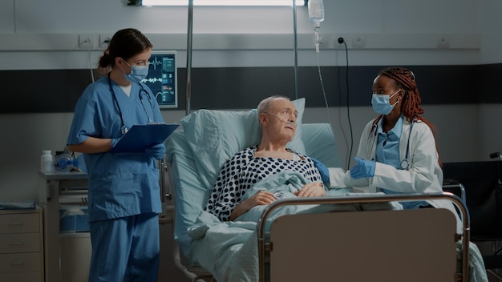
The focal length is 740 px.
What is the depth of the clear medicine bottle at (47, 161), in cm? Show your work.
Endpoints: (46, 149), (46, 172)
True size ≈ 12.2 cm
Size in pixels = 172 - 149 = 23 px
Distance from the camera = focal length * true size / size in pixels = 740 * 12.2 / 23 = 392.5 cm
